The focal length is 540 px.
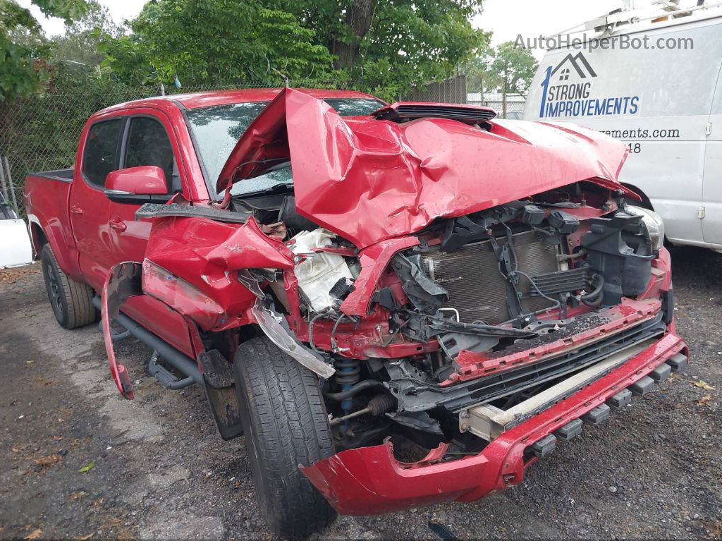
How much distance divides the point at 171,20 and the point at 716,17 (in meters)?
7.38

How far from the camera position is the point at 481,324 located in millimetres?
2331

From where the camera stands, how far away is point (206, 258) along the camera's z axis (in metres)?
2.22

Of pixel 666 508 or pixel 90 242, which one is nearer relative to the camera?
pixel 666 508

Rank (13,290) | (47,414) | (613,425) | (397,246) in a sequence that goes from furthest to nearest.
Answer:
(13,290), (47,414), (613,425), (397,246)

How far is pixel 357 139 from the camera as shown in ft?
7.94

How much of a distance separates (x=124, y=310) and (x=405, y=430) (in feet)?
8.33

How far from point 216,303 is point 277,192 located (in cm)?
95

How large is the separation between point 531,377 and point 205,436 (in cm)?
197

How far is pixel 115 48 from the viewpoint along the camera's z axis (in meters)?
9.71

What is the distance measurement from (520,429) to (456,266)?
739 mm

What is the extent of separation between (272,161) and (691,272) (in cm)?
487

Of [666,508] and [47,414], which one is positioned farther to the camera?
[47,414]

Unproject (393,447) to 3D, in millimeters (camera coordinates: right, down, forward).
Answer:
(176, 952, 2911)

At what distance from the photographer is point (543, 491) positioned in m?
2.61

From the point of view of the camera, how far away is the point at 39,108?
9114 mm

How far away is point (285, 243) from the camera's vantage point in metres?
2.33

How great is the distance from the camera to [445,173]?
2.34 metres

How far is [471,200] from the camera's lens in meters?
2.31

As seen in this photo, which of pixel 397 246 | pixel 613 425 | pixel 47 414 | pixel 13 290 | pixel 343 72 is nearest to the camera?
pixel 397 246

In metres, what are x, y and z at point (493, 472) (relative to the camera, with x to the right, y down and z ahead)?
(0.47, 0.72, 1.92)

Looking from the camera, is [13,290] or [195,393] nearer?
[195,393]

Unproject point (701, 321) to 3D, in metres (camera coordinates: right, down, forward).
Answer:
(2.82, 0.43, 4.48)
